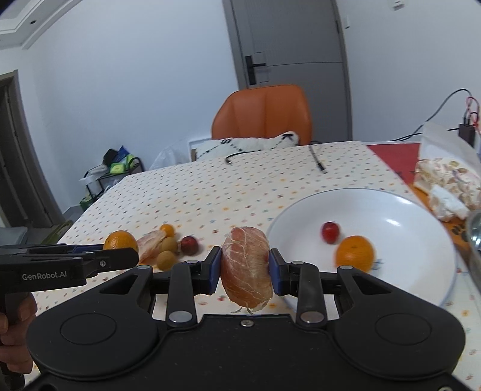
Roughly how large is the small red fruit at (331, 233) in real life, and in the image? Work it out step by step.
Real size: about 2.3 cm
Opposite edges: (320, 233), (340, 233)
Size in the image = 340 - 320 = 20 px
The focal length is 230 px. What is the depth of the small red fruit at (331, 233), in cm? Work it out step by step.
Depth = focal length * real size / size in the image = 230 * 2.3 / 20 = 26.4 cm
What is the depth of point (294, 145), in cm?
83.1
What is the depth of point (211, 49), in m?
1.431
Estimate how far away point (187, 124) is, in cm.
173.8
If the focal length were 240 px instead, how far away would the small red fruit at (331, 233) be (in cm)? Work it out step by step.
Depth = focal length * real size / size in the image = 240 * 2.3 / 20 = 27.6 cm
